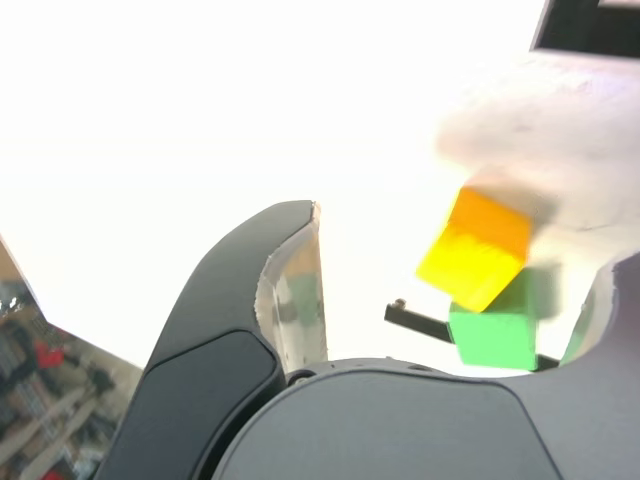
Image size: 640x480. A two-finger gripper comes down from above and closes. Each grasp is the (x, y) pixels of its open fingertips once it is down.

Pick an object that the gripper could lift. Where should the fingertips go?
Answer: [[414, 240], [559, 311]]

